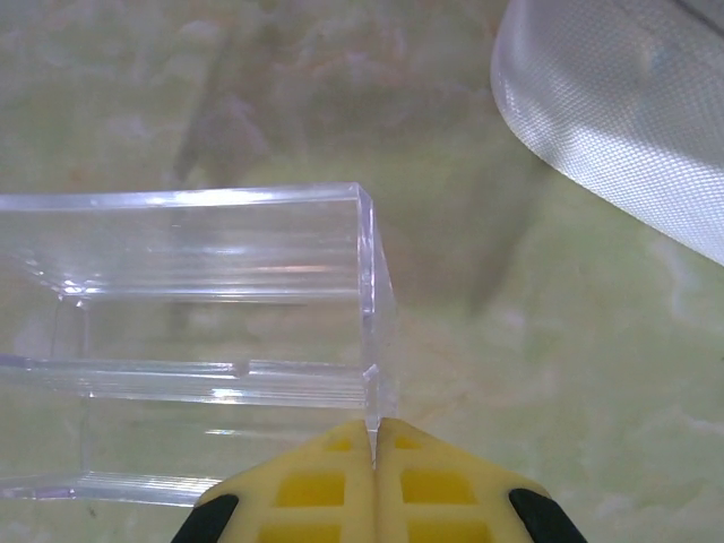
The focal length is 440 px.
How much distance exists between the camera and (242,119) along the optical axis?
162mm

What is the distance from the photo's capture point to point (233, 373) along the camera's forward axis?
16.0 centimetres

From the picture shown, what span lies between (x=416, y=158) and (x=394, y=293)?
48 mm

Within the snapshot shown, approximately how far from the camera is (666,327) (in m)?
0.146

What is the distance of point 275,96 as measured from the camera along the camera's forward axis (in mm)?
161

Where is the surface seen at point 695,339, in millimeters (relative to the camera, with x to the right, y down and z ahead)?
(110, 22, 145)

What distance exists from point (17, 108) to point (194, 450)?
0.493 ft

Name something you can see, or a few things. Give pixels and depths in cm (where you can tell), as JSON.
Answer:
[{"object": "clear plastic box", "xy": [215, 283]}, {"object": "white case", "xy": [634, 125], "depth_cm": 10.3}]

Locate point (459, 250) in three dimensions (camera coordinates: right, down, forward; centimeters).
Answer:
(3.3, -0.7, 15.3)

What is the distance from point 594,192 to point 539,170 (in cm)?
2.0

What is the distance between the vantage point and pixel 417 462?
0.238 feet

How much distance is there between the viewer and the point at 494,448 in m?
0.150

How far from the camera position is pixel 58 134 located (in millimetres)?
170

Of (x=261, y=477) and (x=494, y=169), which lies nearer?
(x=261, y=477)

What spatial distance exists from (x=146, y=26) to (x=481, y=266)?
6.11 inches

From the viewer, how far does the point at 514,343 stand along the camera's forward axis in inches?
5.92

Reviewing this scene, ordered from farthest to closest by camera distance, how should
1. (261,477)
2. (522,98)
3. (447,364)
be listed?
(447,364) > (522,98) > (261,477)
